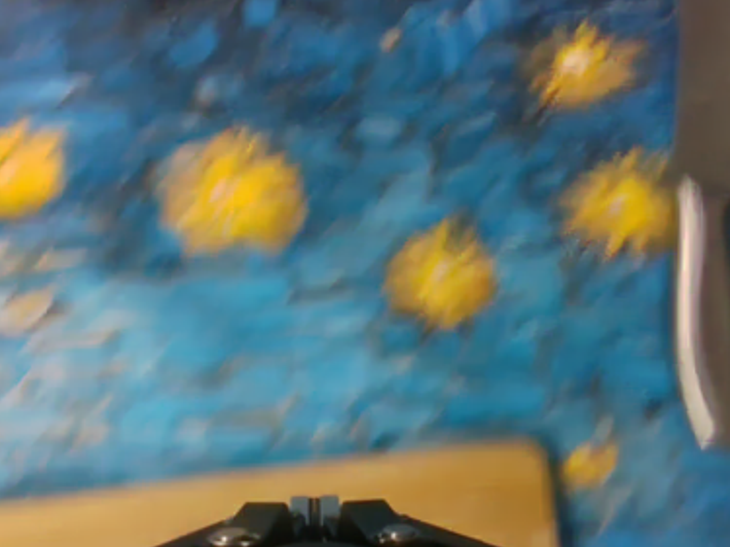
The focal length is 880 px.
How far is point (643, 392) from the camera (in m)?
0.413
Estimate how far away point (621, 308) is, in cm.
41.6
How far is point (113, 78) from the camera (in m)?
0.424
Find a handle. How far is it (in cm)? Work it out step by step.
Location: (705, 296)
Opposite edges: (700, 184), (715, 447)
Size in pixels = √((715 - 700)² + (447 - 184)²) = 263 px
True size ≈ 12.0 cm
Depth = focal length · true size / size in pixels = 880 · 12.0 / 263 = 40.2 cm
